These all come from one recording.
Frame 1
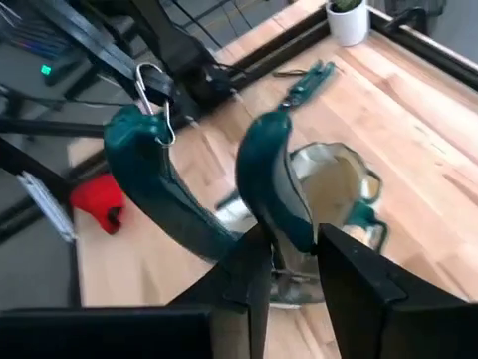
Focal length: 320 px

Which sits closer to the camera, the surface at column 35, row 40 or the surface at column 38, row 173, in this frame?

Going with the surface at column 38, row 173.

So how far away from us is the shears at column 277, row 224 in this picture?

That's 0.093 metres.

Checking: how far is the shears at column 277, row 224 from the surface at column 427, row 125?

approx 0.486 metres

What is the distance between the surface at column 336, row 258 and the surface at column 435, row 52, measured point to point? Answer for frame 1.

I get 0.597 metres.

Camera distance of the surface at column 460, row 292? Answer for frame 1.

That's 0.349 metres.

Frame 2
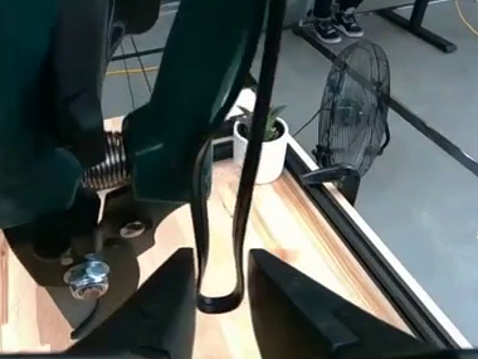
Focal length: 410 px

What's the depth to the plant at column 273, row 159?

The camera is 0.581 metres from the plant at column 273, row 159.

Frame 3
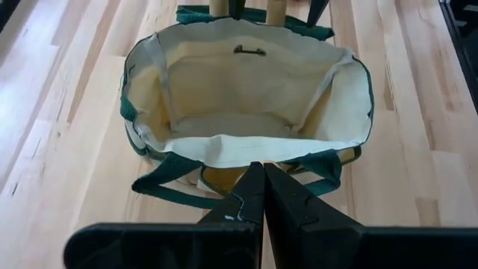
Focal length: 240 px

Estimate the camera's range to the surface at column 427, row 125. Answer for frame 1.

It's 0.476 metres away.

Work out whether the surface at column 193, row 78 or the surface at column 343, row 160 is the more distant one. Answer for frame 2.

The surface at column 343, row 160 is more distant.

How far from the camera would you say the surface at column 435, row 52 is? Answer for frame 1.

Somewhere near 0.527 metres.

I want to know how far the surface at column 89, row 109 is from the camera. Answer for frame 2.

The surface at column 89, row 109 sits about 0.062 metres away.

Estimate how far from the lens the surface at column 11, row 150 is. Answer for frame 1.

About 0.617 metres from the camera.

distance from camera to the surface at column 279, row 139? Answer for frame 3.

Roughly 0.184 metres.

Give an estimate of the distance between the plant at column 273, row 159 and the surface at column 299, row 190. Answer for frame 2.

Just about 0.059 metres.

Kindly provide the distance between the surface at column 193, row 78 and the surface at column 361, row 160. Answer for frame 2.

They're about 1.817 metres apart.

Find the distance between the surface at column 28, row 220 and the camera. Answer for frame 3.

Maybe 0.257 metres.

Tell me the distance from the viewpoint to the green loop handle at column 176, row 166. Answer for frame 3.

The camera is 0.163 metres from the green loop handle at column 176, row 166.

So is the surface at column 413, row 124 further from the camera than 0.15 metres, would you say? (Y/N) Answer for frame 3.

Y

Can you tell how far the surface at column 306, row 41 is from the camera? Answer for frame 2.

Roughly 2.955 metres.

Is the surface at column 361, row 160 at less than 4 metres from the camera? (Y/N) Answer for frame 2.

Y

